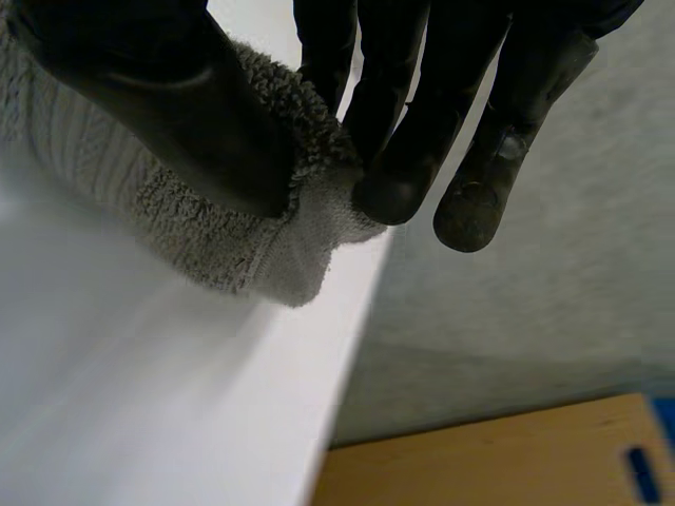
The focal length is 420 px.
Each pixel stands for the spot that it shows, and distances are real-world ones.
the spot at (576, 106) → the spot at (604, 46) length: 0.07 m.
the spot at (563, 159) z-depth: 0.57 m.
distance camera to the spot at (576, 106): 0.53 m.
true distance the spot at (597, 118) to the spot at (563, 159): 0.06 m.
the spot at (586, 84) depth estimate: 0.52 m.
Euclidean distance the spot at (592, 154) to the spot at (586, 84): 0.09 m.
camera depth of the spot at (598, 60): 0.50 m.
